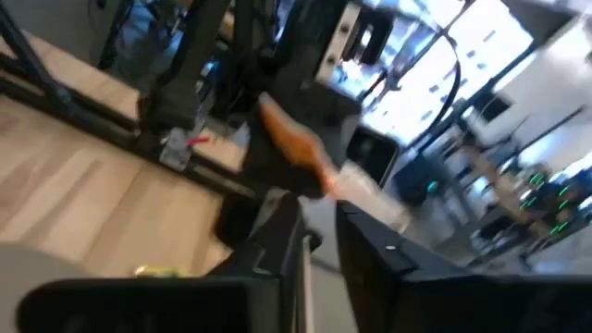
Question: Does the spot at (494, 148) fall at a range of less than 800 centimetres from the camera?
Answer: yep

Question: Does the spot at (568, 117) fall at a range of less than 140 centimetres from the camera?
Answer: nope

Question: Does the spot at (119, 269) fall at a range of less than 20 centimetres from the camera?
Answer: nope

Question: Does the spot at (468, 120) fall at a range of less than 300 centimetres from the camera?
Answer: nope

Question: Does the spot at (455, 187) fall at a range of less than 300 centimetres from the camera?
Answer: nope

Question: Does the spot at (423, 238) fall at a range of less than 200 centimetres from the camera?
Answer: nope

